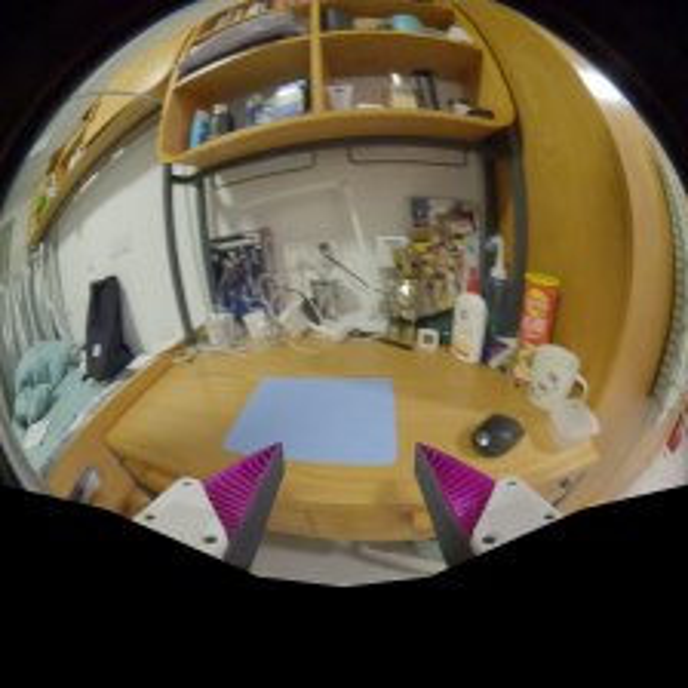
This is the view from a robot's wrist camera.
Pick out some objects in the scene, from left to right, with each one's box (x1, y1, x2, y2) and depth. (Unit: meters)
1. blue mouse pad: [224, 378, 396, 464], 0.422 m
2. white bottle: [452, 267, 488, 362], 0.492 m
3. black computer mouse: [470, 415, 525, 458], 0.295 m
4. red chip can: [510, 273, 559, 384], 0.373 m
5. white mug: [528, 344, 590, 412], 0.326 m

